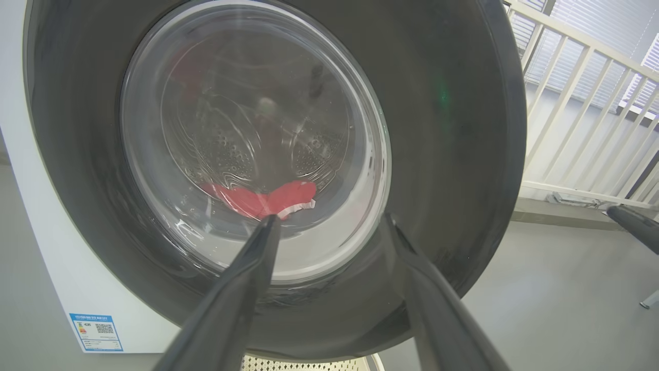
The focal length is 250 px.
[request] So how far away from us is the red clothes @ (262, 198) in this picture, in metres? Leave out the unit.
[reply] 0.423
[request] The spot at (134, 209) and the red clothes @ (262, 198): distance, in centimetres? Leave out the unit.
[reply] 17.5
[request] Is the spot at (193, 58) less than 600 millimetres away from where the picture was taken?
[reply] Yep
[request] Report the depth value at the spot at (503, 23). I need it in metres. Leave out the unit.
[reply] 0.155
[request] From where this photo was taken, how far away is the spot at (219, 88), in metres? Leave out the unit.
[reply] 0.343
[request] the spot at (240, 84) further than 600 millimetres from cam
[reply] Nope
